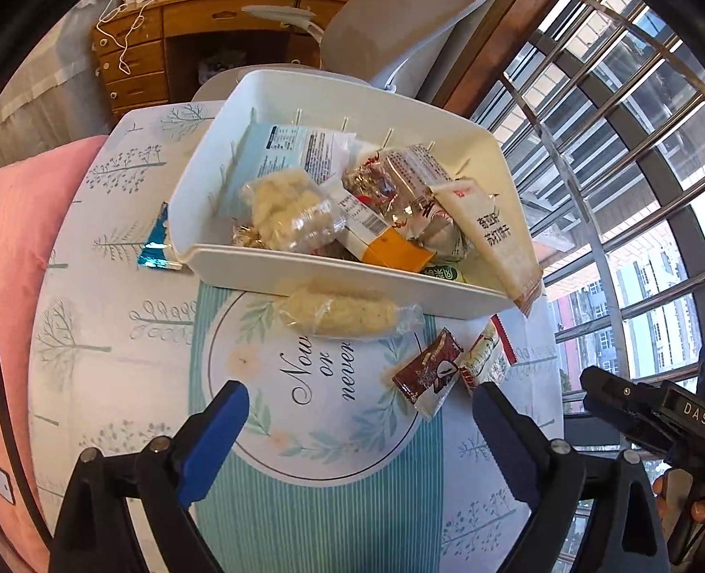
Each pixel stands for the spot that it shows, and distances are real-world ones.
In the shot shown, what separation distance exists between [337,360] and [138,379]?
0.608ft

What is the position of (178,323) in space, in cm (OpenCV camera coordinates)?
(-15.5, 3.0, 22.4)

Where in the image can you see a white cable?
[126, 45]

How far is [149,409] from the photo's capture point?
18.7cm

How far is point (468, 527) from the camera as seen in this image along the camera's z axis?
208 millimetres

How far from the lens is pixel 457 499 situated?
22.0 centimetres

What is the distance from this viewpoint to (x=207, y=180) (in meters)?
0.224

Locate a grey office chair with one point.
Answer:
[383,37]

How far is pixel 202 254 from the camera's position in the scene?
17.0cm

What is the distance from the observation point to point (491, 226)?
221 mm

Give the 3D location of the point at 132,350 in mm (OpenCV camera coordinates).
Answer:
(-199, 53, 202)

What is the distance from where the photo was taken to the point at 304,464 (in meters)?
0.206

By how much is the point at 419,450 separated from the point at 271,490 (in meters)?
0.139

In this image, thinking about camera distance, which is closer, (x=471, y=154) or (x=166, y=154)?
(x=166, y=154)

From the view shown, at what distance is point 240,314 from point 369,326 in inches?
4.55

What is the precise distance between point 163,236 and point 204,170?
0.072 metres

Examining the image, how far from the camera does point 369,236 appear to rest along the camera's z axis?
0.243 metres

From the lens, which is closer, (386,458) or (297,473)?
(297,473)

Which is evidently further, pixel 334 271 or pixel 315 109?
pixel 315 109
